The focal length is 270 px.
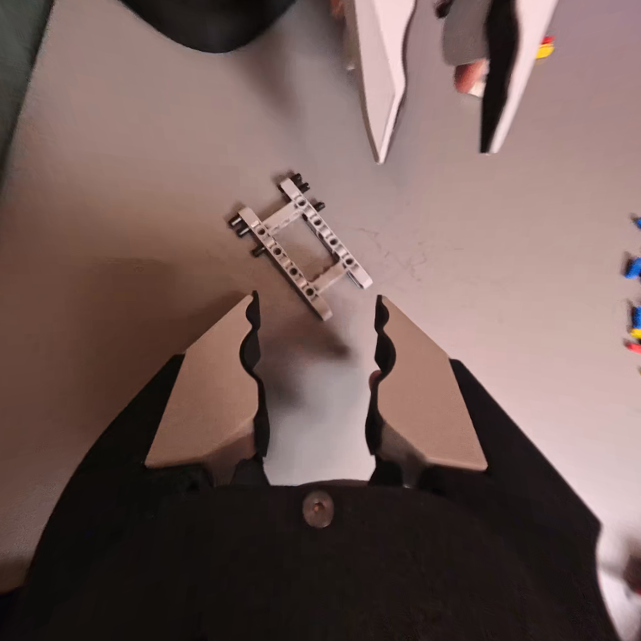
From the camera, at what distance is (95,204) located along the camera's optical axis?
168mm

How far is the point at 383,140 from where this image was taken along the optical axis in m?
0.119

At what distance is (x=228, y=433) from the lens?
67 mm

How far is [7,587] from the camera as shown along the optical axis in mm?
142

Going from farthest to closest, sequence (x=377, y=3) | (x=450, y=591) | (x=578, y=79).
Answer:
(x=578, y=79), (x=377, y=3), (x=450, y=591)

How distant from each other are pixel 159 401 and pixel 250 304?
57mm

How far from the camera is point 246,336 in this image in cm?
10.0

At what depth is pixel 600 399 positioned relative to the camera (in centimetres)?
18.1

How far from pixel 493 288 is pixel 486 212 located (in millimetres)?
55

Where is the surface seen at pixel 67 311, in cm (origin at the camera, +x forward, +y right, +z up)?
(16.0, -15.1, 0.5)

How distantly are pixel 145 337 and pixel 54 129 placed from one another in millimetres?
146

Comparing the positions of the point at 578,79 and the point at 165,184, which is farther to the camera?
the point at 578,79

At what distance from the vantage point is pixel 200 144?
0.583 ft

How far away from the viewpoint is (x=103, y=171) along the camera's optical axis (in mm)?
170

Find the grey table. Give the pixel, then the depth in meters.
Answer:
(139, 173), 0.172 meters

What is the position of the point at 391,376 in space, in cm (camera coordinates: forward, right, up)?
(8.3, 2.2, -1.7)

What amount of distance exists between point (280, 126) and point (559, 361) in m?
0.248

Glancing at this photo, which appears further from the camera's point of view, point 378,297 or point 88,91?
point 88,91
